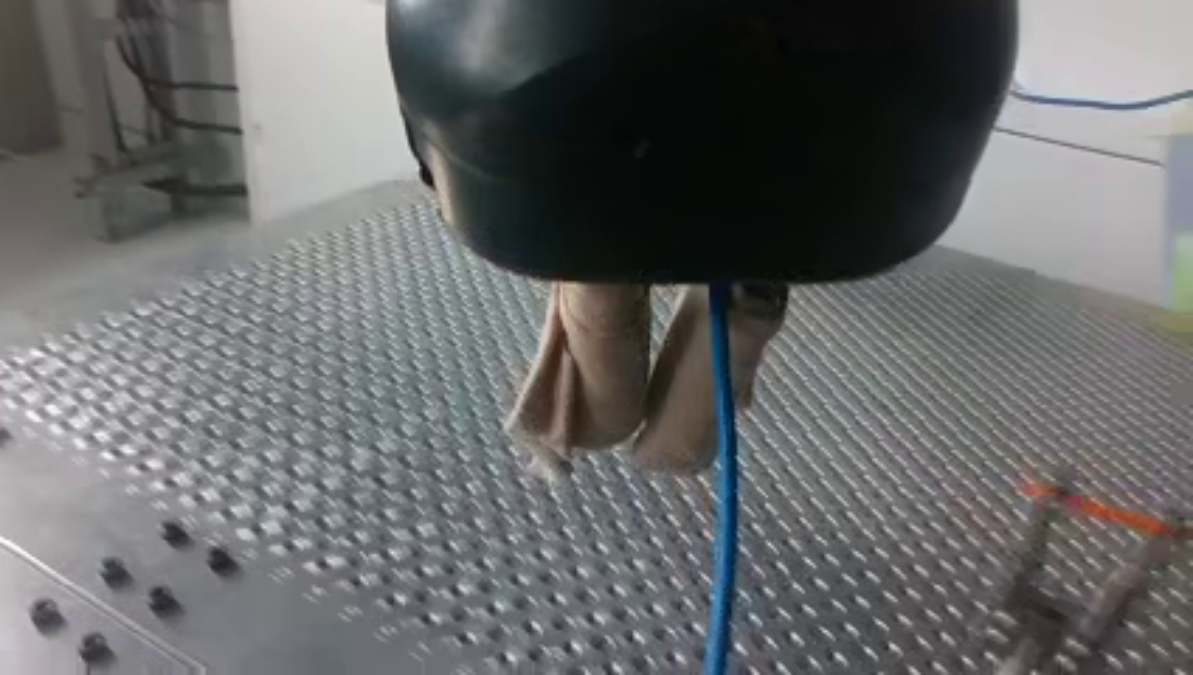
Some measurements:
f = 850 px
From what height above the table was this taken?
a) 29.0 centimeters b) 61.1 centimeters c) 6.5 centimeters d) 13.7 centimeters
a
